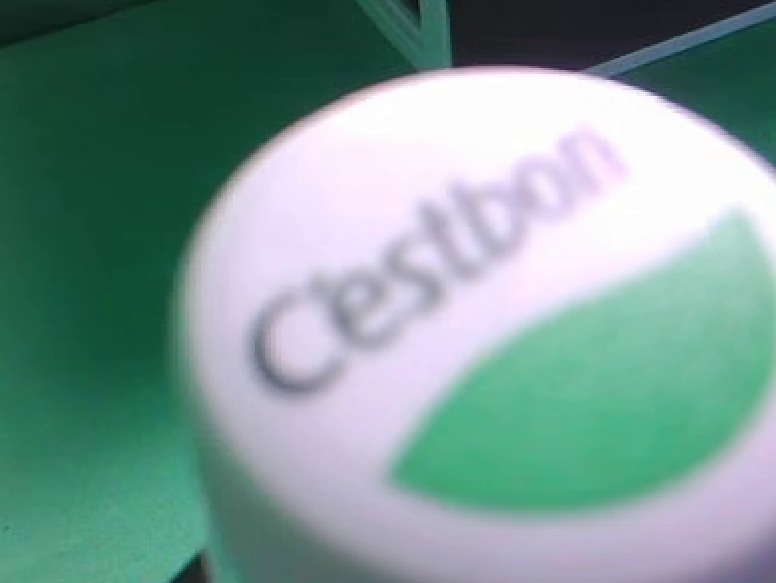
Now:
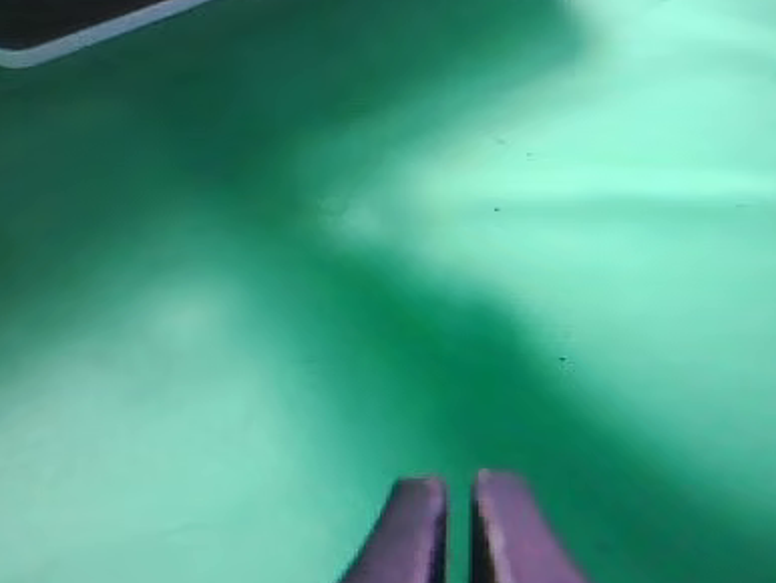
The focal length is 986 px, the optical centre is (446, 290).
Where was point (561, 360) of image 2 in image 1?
out of view
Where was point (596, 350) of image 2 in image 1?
out of view
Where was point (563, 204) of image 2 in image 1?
out of view
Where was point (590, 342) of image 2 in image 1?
out of view
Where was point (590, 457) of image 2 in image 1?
out of view
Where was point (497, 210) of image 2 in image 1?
out of view
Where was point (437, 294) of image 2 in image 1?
out of view
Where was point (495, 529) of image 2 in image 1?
on the gripper
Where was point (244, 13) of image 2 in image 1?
[687, 70]
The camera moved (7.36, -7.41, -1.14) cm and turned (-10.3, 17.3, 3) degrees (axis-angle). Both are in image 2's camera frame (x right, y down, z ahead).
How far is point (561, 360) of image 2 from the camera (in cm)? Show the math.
Same point in image 1: out of view, so can't triangulate
Estimated depth ≈ 47.0 cm
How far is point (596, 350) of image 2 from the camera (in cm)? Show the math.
Same point in image 1: out of view, so can't triangulate
Estimated depth ≈ 47.7 cm
